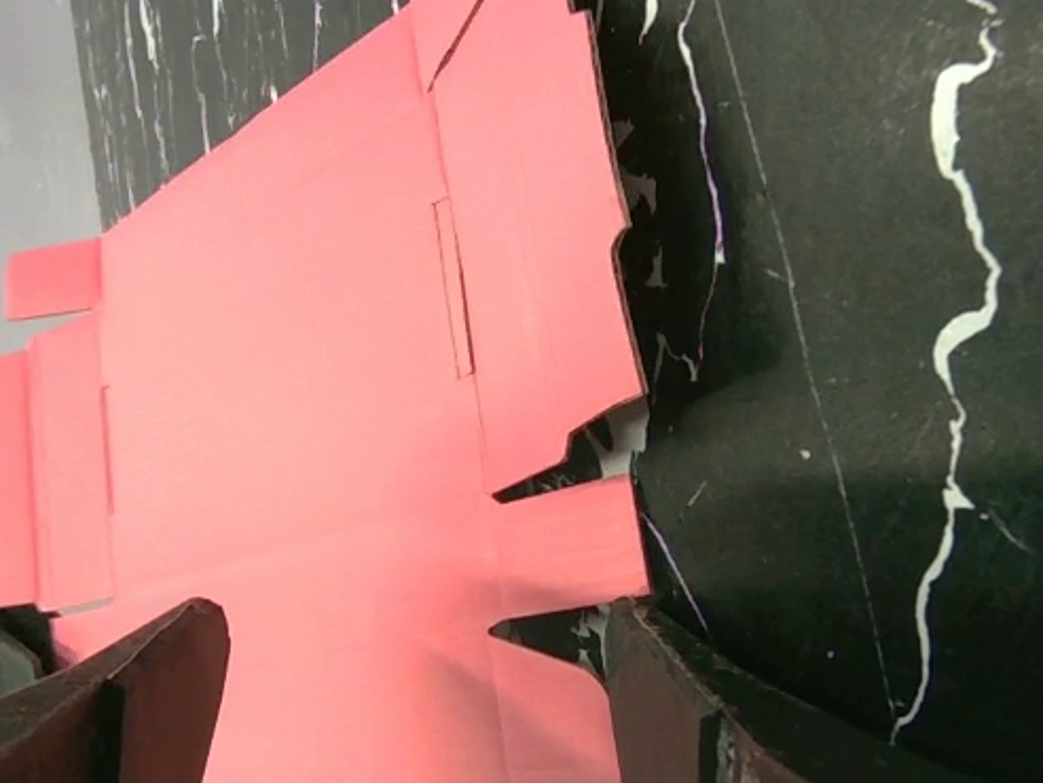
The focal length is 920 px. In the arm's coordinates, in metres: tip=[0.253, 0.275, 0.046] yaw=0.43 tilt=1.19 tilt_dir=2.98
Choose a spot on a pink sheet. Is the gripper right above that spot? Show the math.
Pink sheet: at (348, 341)
Spot straight below the gripper: (560, 587)
Offset right in the picture ≈ -0.057 m
Offset up in the picture ≈ 0.036 m
Picture right, in the arm's axes = (cos(yaw), sin(yaw)) = (cos(0.43), sin(0.43)) = (0.909, 0.417)
Picture up, in the arm's axes = (-sin(yaw), cos(yaw)) = (-0.417, 0.909)
Move = offset right × picture right + offset up × picture up = -0.057 × (0.909, 0.417) + 0.036 × (-0.417, 0.909) = (-0.067, 0.009) m
Goal = tip + move = (0.253, 0.275) + (-0.067, 0.009) = (0.186, 0.284) m
Distance to move = √((-0.067)² + 0.009²) = 0.068 m
Lined up (within 0.02 m)? 0.068 ≥ 0.02, so no
